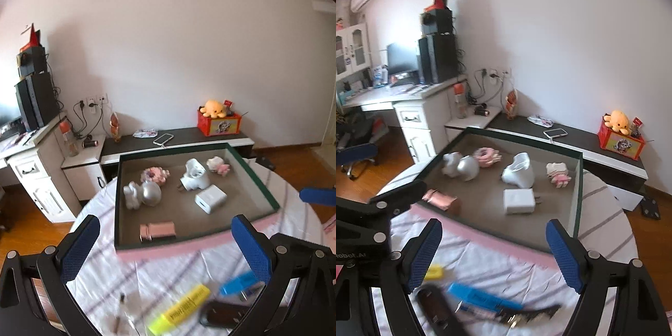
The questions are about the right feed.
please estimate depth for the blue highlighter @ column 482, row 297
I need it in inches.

Roughly 6.7 inches.

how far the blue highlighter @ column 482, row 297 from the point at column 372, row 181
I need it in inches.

Roughly 65.9 inches.

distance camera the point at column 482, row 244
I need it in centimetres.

Maybe 23.1 centimetres.

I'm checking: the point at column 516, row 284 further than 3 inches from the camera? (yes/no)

yes

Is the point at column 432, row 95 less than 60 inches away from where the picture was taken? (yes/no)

yes

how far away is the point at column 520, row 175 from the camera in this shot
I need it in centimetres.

Approximately 29.7 centimetres.

